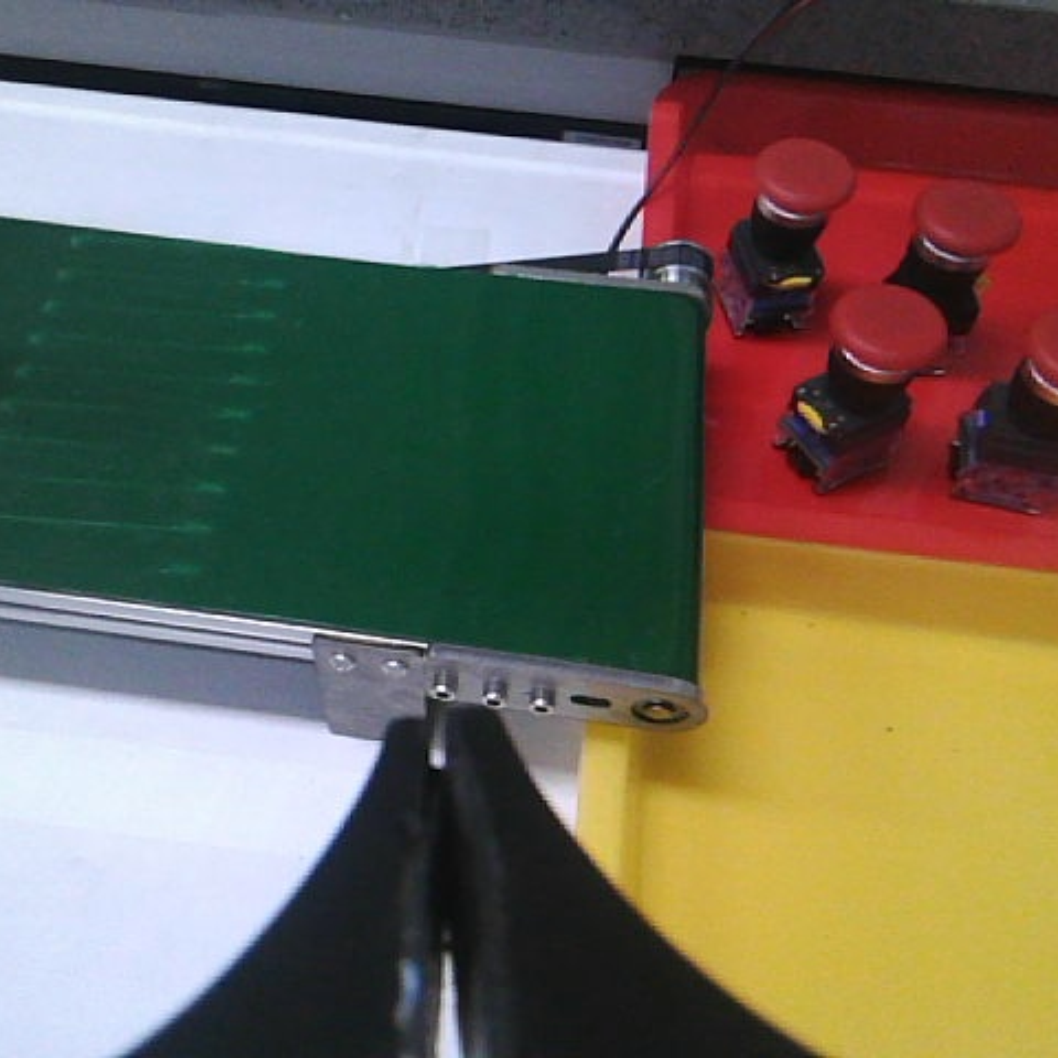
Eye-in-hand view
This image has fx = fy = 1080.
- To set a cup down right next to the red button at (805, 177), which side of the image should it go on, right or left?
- right
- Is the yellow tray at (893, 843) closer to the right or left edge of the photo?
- right
